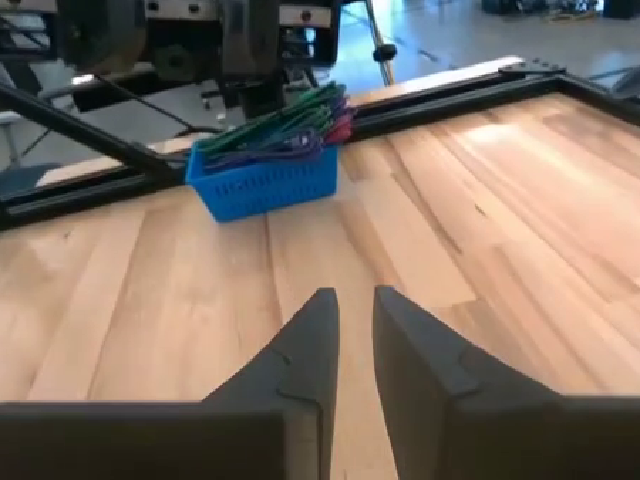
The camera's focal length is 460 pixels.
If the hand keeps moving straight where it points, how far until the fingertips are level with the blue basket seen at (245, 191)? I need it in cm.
33 cm

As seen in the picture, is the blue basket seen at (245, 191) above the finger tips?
yes

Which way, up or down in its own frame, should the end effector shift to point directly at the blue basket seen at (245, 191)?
down

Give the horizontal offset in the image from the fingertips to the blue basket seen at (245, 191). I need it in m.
left: 0.08 m

